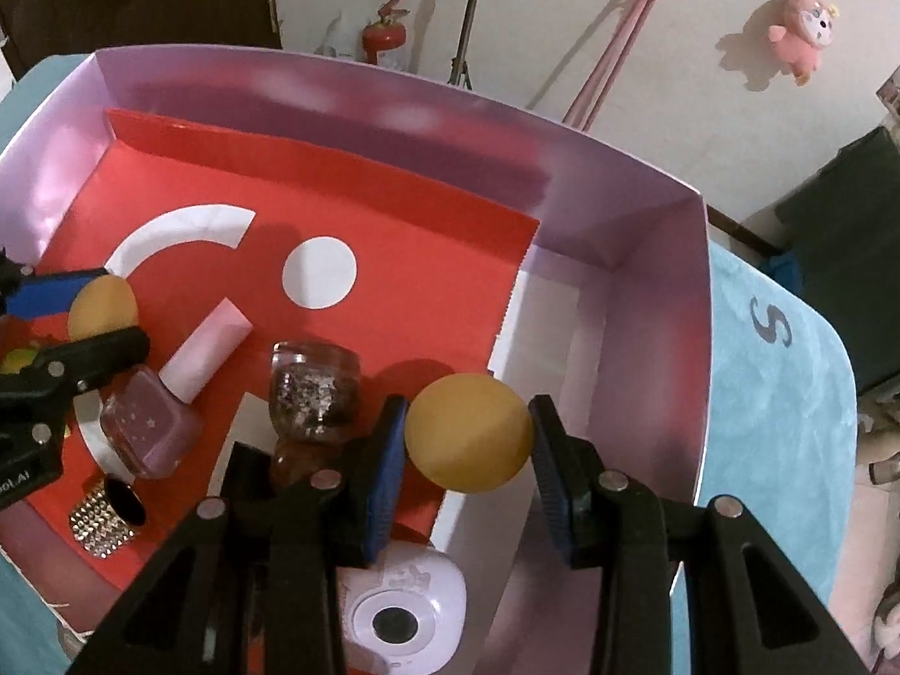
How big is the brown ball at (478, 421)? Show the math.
Actual size ≈ 3.6 cm
Edges: (425, 475), (511, 389)
Apparent size = √((511 - 425)² + (475 - 389)²) = 122 px
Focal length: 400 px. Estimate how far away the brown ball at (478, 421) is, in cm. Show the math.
Depth = focal length · actual size / apparent size = 400 · 3.6 / 122 = 11.8 cm
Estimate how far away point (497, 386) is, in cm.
11.9
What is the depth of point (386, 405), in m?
0.111
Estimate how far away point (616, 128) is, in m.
1.057
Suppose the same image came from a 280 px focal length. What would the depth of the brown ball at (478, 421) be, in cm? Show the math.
Depth = focal length · actual size / apparent size = 280 · 3.6 / 122 = 8.3 cm
